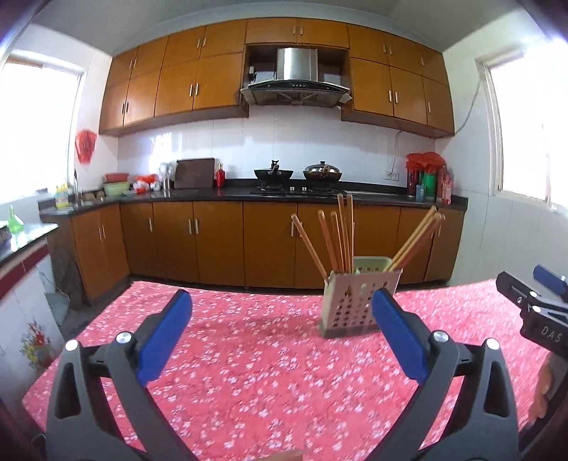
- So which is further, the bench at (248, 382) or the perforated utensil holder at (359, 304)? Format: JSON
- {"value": "perforated utensil holder"}
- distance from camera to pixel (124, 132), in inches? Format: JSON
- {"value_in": 69.3}
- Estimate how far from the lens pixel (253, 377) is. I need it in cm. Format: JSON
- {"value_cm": 27.8}
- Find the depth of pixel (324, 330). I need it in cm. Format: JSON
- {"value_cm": 37.8}
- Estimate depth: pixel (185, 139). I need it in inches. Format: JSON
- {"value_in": 76.3}
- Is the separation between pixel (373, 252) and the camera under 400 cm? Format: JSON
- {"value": true}
